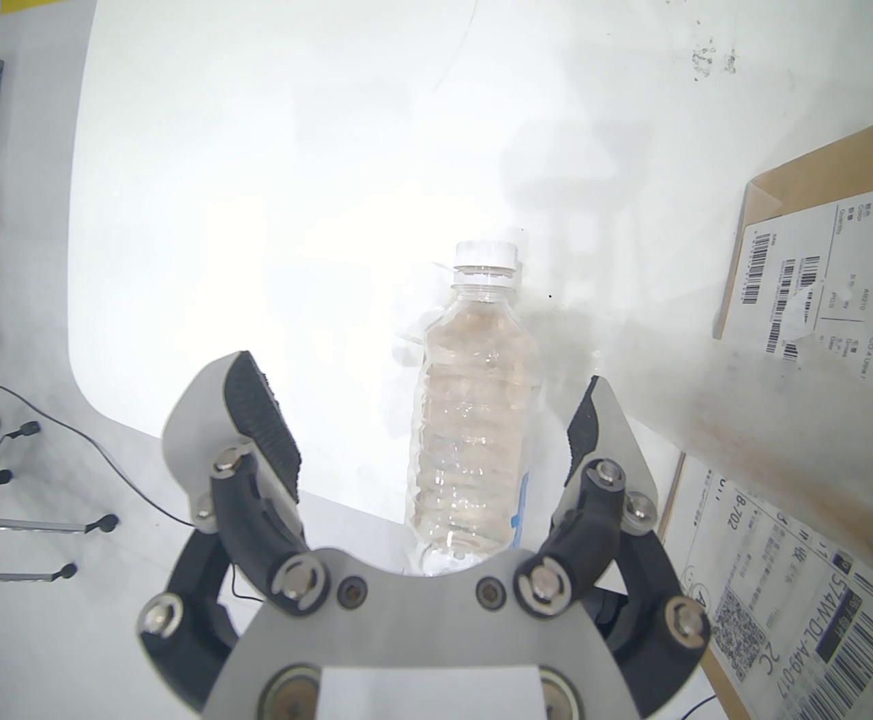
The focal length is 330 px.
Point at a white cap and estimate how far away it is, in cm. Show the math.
Pixel: (471, 253)
Opposite edges: (455, 253), (516, 256)
Size in the image = √((516 − 455)² + (256 − 253)²) = 61 px
True size ≈ 2.8 cm
Distance from the camera = focal length × true size ÷ size in the image = 330 × 2.8 ÷ 61 = 15.1 cm
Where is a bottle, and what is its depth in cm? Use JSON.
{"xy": [480, 371], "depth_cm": 15.0}
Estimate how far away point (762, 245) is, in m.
0.142
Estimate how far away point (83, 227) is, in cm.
23.1
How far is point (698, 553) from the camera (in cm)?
15.9
